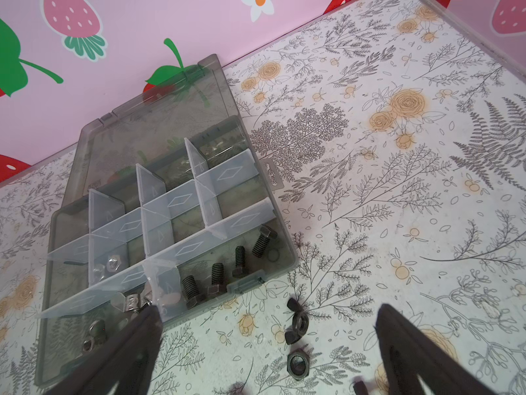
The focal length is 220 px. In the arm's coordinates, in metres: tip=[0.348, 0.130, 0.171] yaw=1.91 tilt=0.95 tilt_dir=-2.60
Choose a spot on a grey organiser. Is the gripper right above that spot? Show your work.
Grey organiser: pixel (168, 194)
Spot straight below the gripper: (307, 313)
Error right in the image ≈ -0.150 m
Error up in the image ≈ 0.120 m
Image right, in the arm's axes = (cos(yaw), sin(yaw)) = (cos(1.91), sin(1.91)) = (-0.333, 0.943)
Image up, in the arm's axes = (-sin(yaw), cos(yaw)) = (-0.943, -0.333)
Move = error right × image right + error up × image up = -0.150 × (-0.333, 0.943) + 0.120 × (-0.943, -0.333) = (-0.063, -0.181) m
Goal = tip + move = (0.348, 0.130) + (-0.063, -0.181) = (0.285, -0.051) m
Distance to move = √((-0.063)² + (-0.181)²) = 0.192 m
Lined up (within 0.02 m)? 0.192 ≥ 0.02, so no
